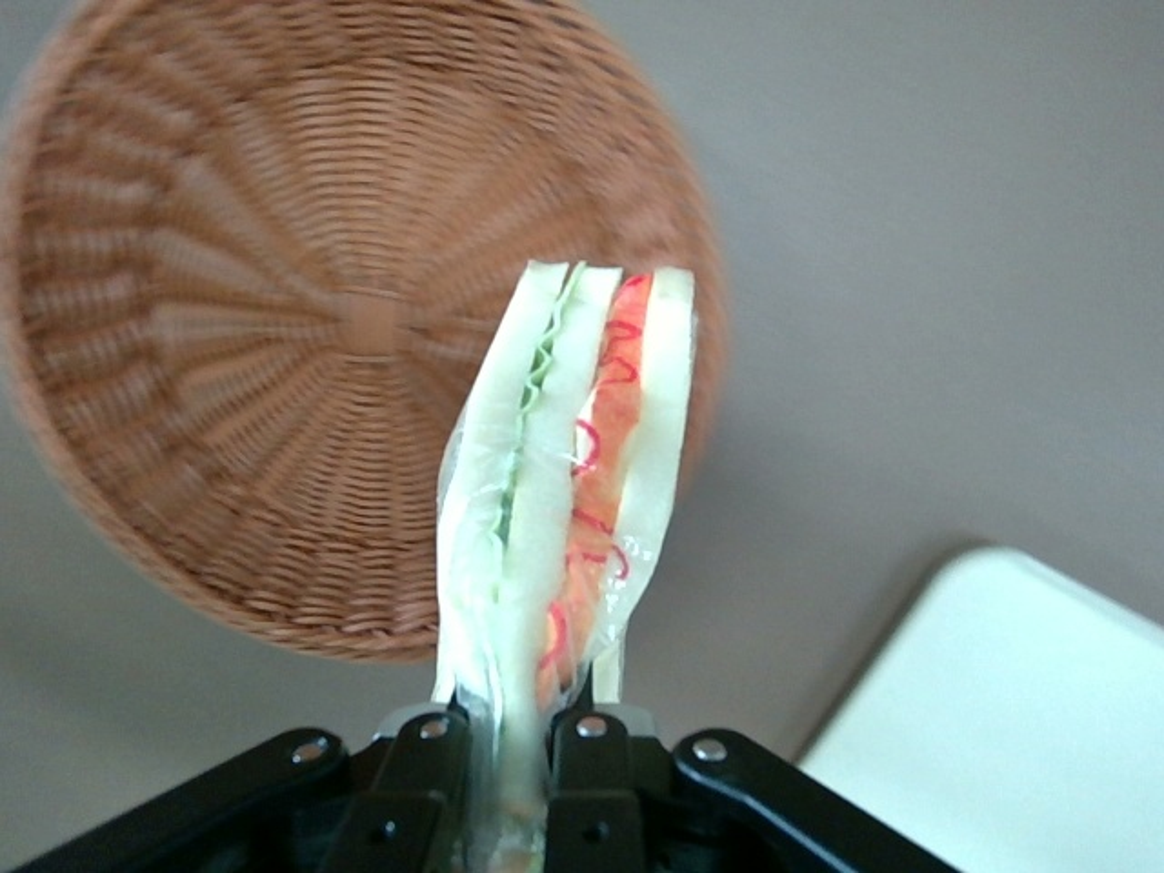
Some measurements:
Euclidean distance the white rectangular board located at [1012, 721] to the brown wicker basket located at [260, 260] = 17.4 inches
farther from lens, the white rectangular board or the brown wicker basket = the white rectangular board
